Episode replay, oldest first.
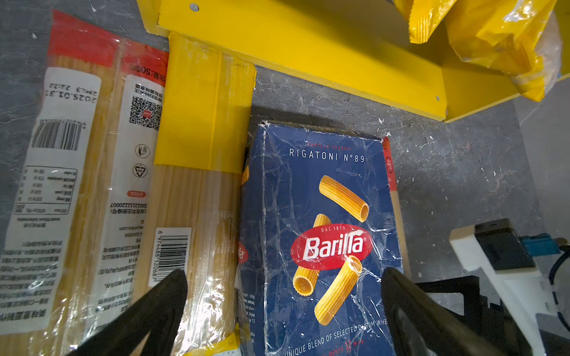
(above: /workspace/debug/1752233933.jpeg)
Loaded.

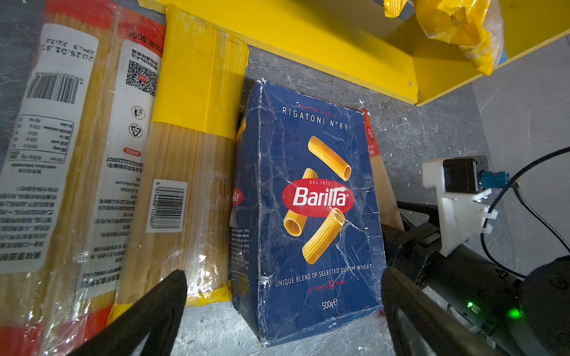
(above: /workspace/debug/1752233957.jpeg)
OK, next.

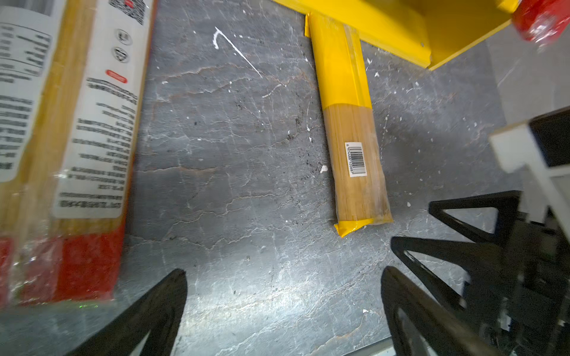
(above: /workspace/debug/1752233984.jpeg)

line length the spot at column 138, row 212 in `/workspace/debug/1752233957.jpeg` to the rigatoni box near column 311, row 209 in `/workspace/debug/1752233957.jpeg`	0.142 m
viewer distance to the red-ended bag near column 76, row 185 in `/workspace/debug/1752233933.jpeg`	0.139 m
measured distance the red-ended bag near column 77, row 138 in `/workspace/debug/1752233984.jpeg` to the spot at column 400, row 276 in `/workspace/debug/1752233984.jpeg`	0.200 m
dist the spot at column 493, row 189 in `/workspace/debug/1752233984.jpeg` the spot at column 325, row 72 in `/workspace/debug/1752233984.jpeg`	0.467 m
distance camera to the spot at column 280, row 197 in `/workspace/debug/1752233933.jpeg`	0.163 m
